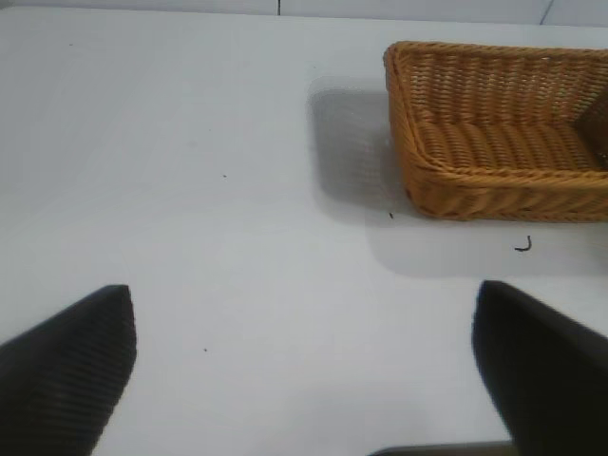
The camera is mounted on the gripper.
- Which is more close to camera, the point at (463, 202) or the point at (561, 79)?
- That's the point at (463, 202).
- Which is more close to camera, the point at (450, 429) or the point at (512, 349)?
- That's the point at (512, 349).
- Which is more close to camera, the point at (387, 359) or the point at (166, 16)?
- That's the point at (387, 359).
